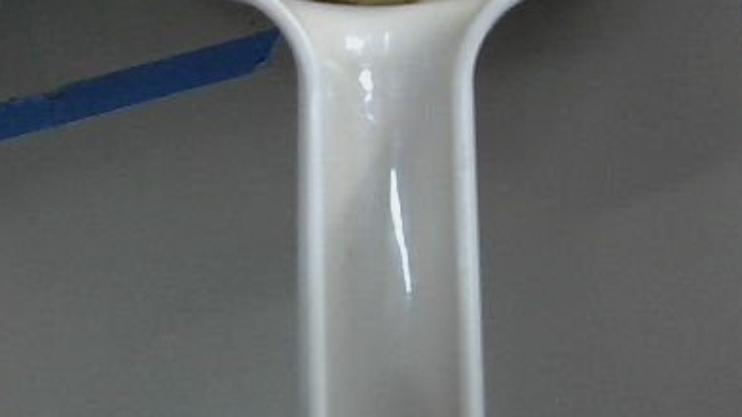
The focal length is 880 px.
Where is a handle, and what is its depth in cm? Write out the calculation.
Pixel: (391, 330)
Edge pixels: (303, 319), (479, 317)
Span in the image = √((479 - 303)² + (319 - 317)²) = 176 px
True span ≈ 2.8 cm
Depth = focal length × true span / span in the image = 880 × 2.8 / 176 = 14.0 cm
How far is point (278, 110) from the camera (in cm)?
23.9
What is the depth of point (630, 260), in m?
0.241
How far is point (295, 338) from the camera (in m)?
0.248
